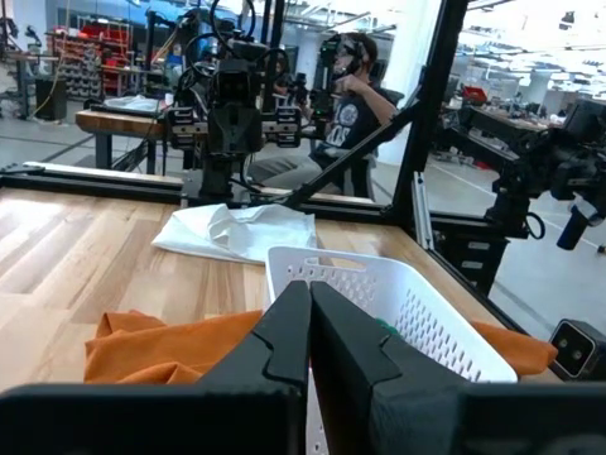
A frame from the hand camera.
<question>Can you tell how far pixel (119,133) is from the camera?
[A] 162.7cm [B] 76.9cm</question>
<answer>A</answer>
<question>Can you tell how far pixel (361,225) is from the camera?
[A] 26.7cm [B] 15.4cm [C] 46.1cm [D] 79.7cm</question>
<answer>D</answer>
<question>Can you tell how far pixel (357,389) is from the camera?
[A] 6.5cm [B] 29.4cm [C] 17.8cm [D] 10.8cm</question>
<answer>A</answer>
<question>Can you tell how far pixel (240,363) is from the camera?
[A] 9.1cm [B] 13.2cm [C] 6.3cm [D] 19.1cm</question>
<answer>C</answer>
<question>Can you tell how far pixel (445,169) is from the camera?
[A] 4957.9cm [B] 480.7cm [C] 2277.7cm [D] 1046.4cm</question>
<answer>B</answer>
